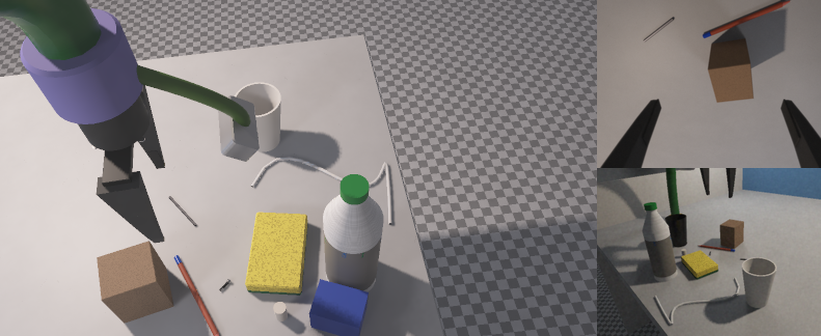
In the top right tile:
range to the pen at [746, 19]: 269 millimetres.
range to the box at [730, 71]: 244 millimetres.
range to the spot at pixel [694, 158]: 572 millimetres.
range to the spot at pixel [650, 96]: 404 millimetres.
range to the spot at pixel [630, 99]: 414 millimetres.
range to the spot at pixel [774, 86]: 357 millimetres.
